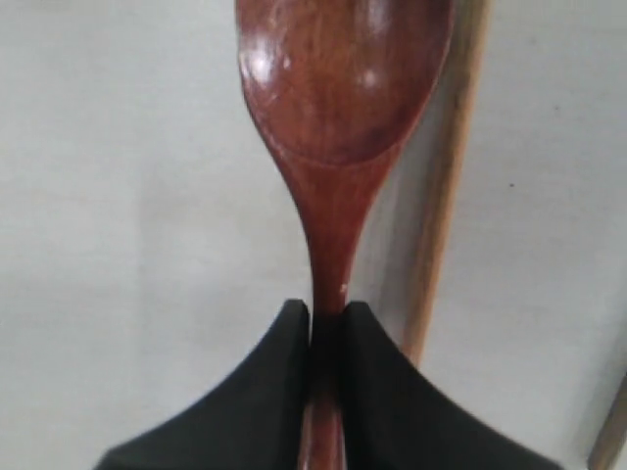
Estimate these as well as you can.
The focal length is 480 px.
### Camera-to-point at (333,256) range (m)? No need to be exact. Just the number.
0.10

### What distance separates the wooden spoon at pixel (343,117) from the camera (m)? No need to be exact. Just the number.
0.09

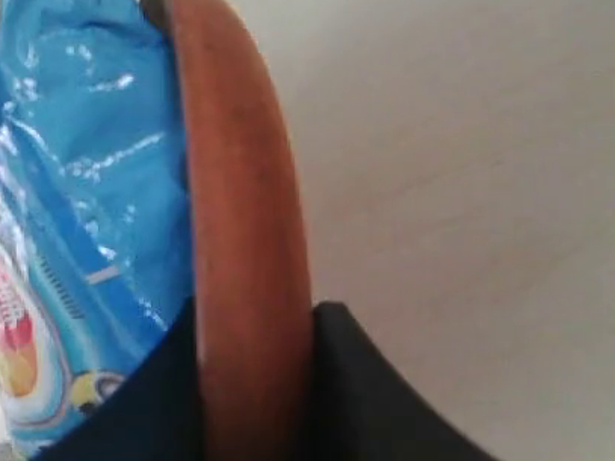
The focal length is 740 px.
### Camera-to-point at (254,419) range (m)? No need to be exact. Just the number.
0.09

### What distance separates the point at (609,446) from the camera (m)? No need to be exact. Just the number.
0.15

